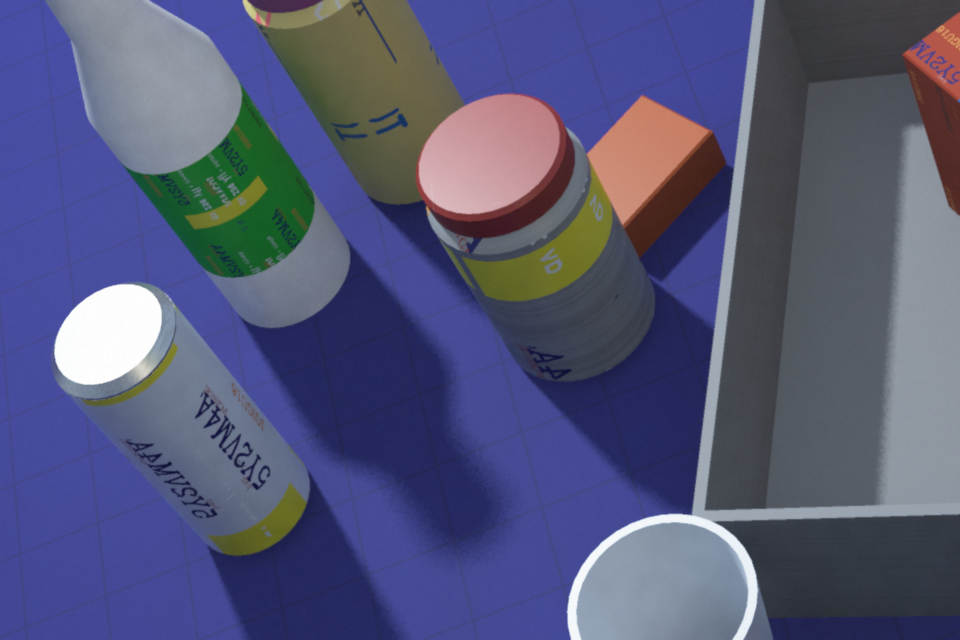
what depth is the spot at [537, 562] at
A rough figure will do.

The spot at [537, 562] has a depth from the camera of 86 centimeters.

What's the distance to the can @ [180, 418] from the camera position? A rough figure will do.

The z-distance from the camera to the can @ [180, 418] is 84 centimeters.

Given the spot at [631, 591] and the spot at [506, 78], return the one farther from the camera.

Comparing the spot at [506, 78] and the spot at [631, 591], the more distant object is the spot at [506, 78].

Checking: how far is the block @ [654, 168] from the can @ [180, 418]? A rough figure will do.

A string stretched from the block @ [654, 168] to the can @ [180, 418] would measure 23 centimeters.

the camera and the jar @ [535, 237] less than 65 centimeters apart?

No.

